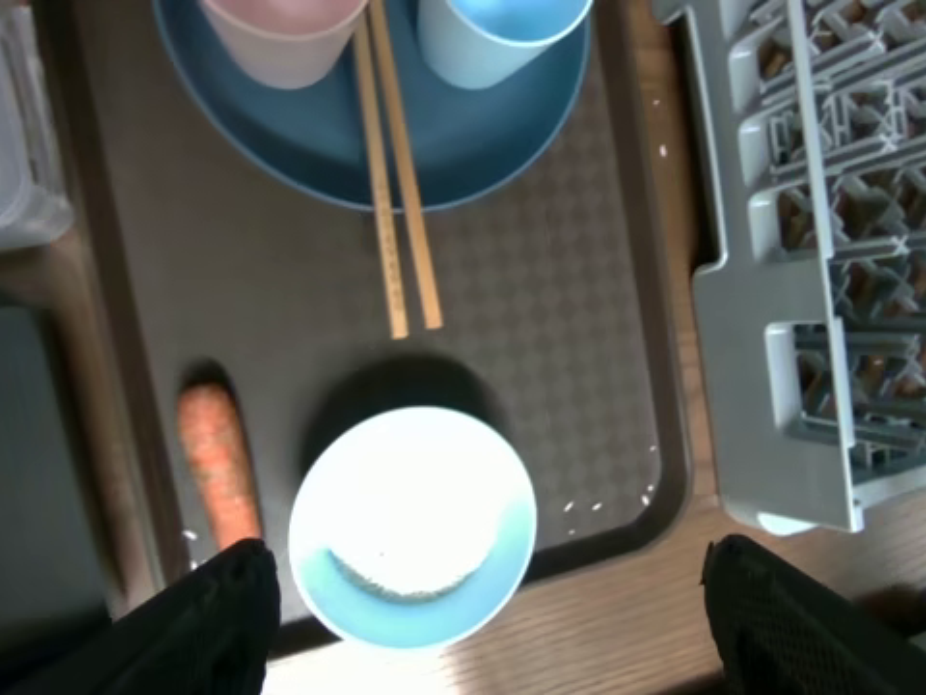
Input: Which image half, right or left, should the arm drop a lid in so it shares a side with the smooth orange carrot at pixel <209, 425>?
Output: left
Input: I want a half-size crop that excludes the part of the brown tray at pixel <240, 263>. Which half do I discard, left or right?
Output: left
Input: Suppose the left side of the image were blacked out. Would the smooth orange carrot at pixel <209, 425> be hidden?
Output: yes
